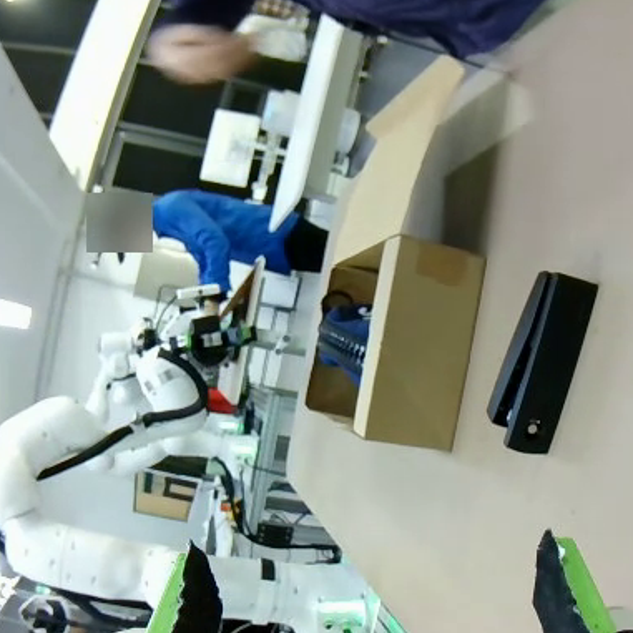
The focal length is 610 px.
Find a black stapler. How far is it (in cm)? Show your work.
Pixel: (532, 387)
Opposite edges: (512, 449), (567, 276)
Size in the image = sqrt((567 - 512)**2 + (449 - 276)**2) = 182 px
Physical size ~ 12.1 cm
Distance = focal length * physical size / size in the image = 610 * 12.1 / 182 = 40.6 cm
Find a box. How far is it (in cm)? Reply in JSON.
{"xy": [421, 284], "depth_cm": 52.1}
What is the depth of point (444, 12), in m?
0.559
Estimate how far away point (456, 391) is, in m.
0.537
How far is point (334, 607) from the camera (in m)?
0.986
